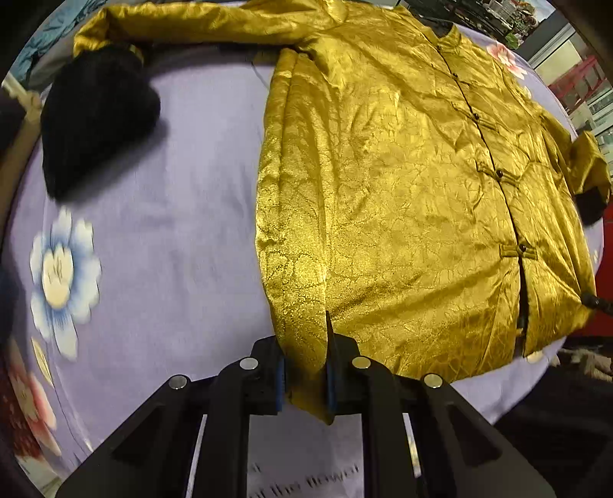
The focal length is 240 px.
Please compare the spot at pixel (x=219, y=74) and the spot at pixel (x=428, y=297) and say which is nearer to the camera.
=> the spot at pixel (x=428, y=297)
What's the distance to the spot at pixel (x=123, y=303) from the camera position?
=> 5.8 in
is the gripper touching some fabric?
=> yes, its fingers are pinching a fold of the fabric.
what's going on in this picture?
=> a black gripper is holding the edge of a shiny gold jacket with dark buttons, which is spread out on a lilac floral sheet with other items around it.
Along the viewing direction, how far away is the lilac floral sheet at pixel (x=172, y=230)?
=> 6.4 in
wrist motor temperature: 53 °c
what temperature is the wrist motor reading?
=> the wrist motor is reading 53 °c.
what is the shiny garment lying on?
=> it's lying on a light purple sheet with a flower print.
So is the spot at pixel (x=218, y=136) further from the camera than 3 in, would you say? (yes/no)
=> yes
